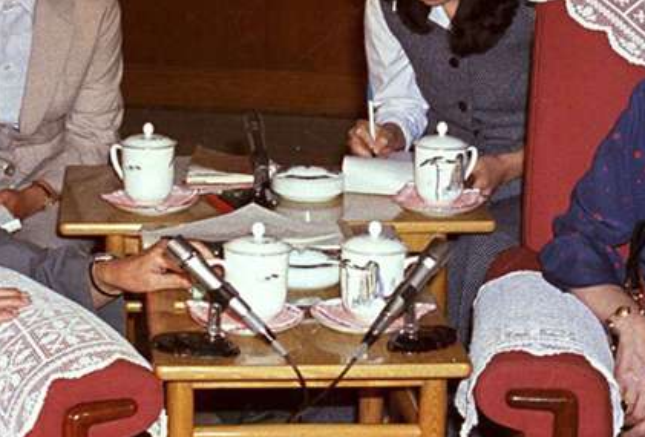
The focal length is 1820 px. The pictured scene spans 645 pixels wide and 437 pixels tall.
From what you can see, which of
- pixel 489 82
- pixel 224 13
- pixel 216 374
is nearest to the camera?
pixel 216 374

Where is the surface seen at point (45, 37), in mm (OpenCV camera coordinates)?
(-555, -362, 3637)

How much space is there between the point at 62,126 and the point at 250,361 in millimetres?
1478

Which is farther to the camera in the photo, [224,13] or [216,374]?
[224,13]

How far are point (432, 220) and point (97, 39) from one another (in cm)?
98

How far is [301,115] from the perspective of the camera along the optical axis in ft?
24.4

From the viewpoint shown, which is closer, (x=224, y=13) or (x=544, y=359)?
(x=544, y=359)

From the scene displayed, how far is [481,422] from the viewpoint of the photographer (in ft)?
11.2

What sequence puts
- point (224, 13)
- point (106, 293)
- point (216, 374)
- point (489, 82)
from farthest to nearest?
point (224, 13) > point (489, 82) > point (106, 293) > point (216, 374)

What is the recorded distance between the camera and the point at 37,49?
363cm

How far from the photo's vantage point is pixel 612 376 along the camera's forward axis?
8.37 ft

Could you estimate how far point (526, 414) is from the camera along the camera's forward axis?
252 cm

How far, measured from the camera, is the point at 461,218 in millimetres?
3095

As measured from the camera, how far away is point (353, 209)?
313 cm

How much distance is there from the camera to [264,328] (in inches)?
96.1

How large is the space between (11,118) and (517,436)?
1.50 meters

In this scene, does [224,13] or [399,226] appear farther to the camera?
[224,13]

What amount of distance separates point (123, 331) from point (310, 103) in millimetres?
4228

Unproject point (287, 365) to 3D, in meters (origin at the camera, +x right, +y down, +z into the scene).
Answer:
(-0.05, 0.19, 2.37)

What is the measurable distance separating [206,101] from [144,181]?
14.4 ft

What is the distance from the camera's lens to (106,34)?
12.2 feet

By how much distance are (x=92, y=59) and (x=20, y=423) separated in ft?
4.79

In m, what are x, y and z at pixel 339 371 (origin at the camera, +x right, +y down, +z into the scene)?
(0.02, 0.20, 2.37)
